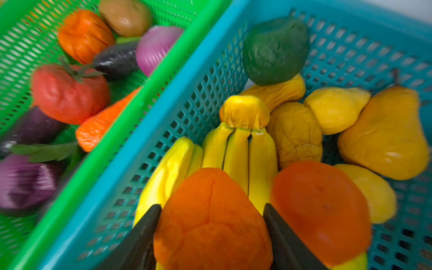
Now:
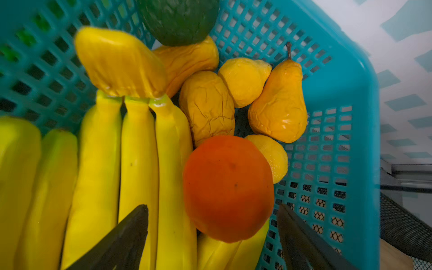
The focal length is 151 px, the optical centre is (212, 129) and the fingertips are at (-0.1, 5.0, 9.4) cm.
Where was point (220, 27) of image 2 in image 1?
[307, 63]
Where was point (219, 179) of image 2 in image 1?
[307, 197]
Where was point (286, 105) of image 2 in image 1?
[392, 136]
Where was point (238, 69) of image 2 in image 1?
[327, 99]
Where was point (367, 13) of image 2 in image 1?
out of view
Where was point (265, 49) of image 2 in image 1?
[362, 76]
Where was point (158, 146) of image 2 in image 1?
[250, 162]
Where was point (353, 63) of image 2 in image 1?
out of view
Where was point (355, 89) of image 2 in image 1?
out of view
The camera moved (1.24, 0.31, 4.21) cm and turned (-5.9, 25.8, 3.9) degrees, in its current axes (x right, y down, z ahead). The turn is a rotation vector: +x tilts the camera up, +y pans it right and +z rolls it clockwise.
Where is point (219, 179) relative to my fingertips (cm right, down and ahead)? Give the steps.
Same point in image 1: (307, 197)
Lens distortion: small
With the camera's turn undone = (307, 197) rotated by (5.9, -25.8, -3.9) degrees = (230, 167)
Disparity in y = 167 - 179 = -12 px
Pixels from centre = 167 - 129 = 38 px
Depth = (focal length * move down - pixels from centre * move ahead) / disparity = (151 * 0.31 - 38 * 4.21) / (-12) = (46.81 - 159.98) / (-12) = -113.17 / (-12) = 9.4 cm
Right of the camera = (x - centre x) * depth / focal length = (219 - 212) * 9.4 / 151 = 0.4 cm
Down from the camera = (y - centre y) * depth / focal length = (179 - 129) * 9.4 / 151 = 3.1 cm
From the fingertips = (right, down, depth) - fingertips = (0.4, 3.1, 9.4) - (-0.1, 5.0, 9.4) = (0.5, -1.9, 0.0) cm
Would the fingertips close on that exact spot? no
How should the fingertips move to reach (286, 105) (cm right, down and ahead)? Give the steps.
Same point in image 1: (392, 136)
Lens distortion: small
With the camera's turn undone = (392, 136) rotated by (5.9, -25.8, -3.9) degrees = (280, 114)
Disparity in y = 114 - 105 = 9 px, too small to triangulate
Estimated depth ≈ 15.5 cm
Right of the camera ≈ 7.6 cm
Down from the camera ≈ -2.3 cm
From the fingertips = (right, down, depth) - fingertips = (7.6, -2.3, 15.5) - (-0.1, 5.0, 9.4) = (7.7, -7.3, 6.1) cm
Would the fingertips close on that exact spot? no
